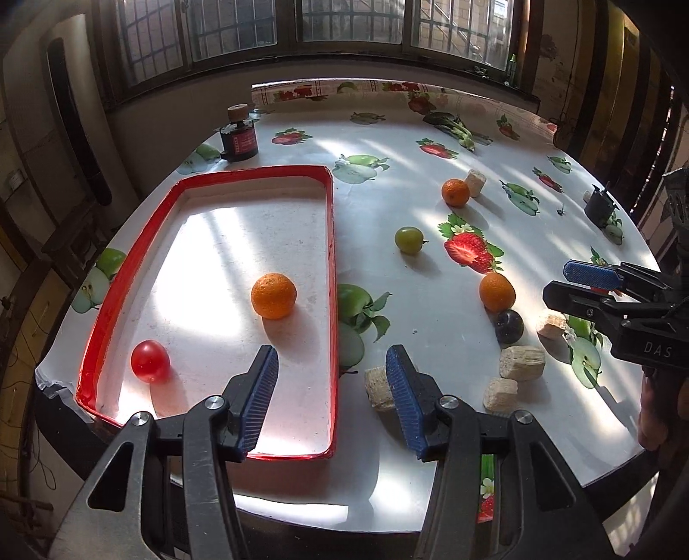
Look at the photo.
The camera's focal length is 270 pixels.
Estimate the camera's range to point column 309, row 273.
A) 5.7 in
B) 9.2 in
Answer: B) 9.2 in
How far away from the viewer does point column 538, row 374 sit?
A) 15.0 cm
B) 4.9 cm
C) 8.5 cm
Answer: A) 15.0 cm
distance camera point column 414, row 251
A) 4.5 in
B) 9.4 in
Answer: B) 9.4 in
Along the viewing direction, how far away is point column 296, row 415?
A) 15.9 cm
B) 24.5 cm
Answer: A) 15.9 cm
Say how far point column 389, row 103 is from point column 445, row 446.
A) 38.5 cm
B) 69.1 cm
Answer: B) 69.1 cm
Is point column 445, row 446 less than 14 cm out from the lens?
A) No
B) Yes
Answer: B) Yes
